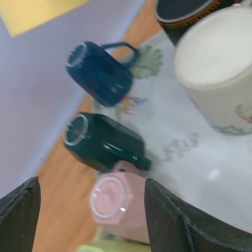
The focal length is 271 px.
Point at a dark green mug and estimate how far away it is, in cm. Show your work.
Pixel: (102, 140)
Edge pixels: (67, 125), (149, 168)
Size in the image = √((149 - 67)² + (168 - 125)²) = 93 px
Physical size ≈ 13.2 cm
Distance from the camera = focal length · physical size / size in the image = 271 · 13.2 / 93 = 38.5 cm
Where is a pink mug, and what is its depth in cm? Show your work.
Pixel: (115, 202)
Edge pixels: (116, 171), (120, 236)
Size in the image = √((120 - 116)² + (236 - 171)²) = 65 px
Physical size ≈ 7.2 cm
Distance from the camera = focal length · physical size / size in the image = 271 · 7.2 / 65 = 30.0 cm
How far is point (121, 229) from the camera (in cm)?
29.1
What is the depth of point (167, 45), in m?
0.48
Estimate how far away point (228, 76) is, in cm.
25.8
